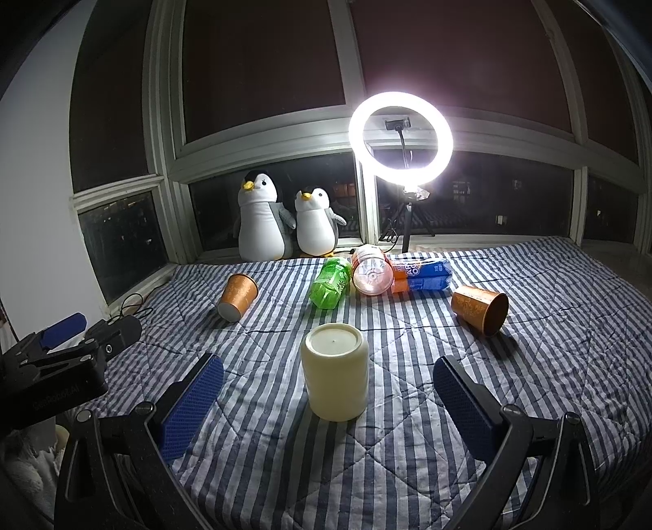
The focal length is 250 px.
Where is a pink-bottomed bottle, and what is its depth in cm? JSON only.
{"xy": [372, 275], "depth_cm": 50.6}
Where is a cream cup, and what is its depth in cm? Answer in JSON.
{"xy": [335, 373], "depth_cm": 23.7}
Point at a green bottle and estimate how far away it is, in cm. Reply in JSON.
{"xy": [331, 282], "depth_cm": 47.4}
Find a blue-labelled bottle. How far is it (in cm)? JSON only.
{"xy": [424, 275], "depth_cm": 48.0}
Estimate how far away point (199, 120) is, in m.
0.698
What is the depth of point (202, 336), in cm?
44.6
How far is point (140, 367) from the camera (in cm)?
36.2
